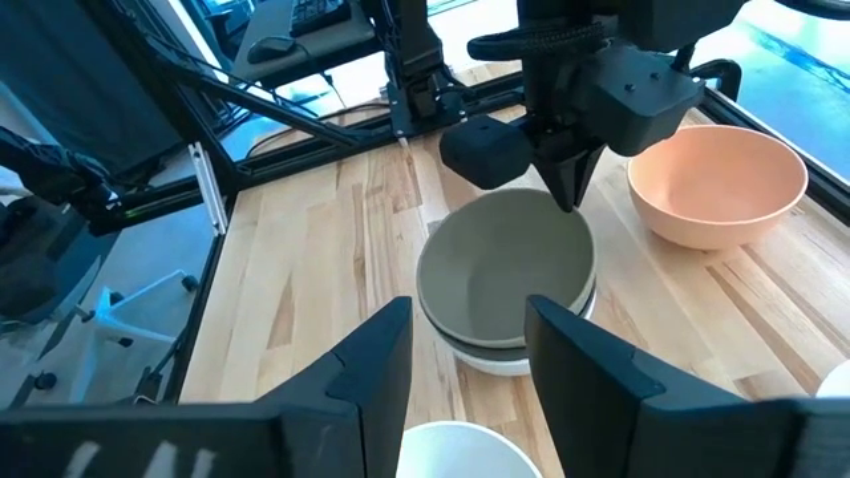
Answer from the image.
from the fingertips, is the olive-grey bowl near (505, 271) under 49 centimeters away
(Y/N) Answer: Y
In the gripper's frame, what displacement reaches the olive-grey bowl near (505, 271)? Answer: right: 5.2 centimeters / down: 10.1 centimeters / forward: 24.5 centimeters
